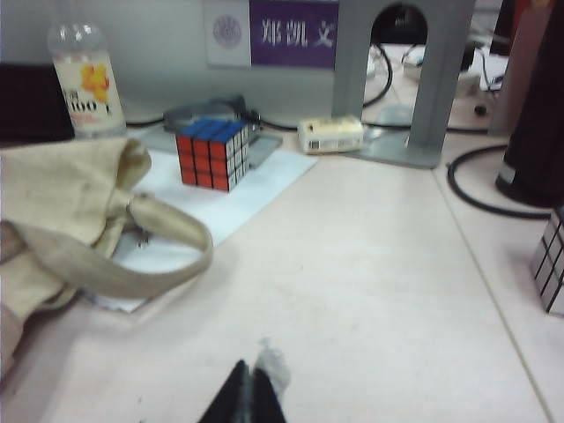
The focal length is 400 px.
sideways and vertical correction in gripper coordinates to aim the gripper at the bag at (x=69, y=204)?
To line the gripper up with the bag at (x=69, y=204) in its own frame, it should move 175 millimetres left and 88 millimetres down.
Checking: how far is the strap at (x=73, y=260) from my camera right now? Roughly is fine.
It's 271 millimetres away.
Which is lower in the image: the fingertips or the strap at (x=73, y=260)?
The fingertips are lower in the image.
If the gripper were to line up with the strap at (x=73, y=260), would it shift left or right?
Going by the photo, left.
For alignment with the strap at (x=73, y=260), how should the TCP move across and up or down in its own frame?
To center the strap at (x=73, y=260) on the tool axis, the gripper moves 138 millimetres left and 89 millimetres down.
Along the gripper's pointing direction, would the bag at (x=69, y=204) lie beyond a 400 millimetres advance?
no
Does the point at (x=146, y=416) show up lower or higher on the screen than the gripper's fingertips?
In the 2D image, the point at (x=146, y=416) appears lower than the gripper's fingertips.
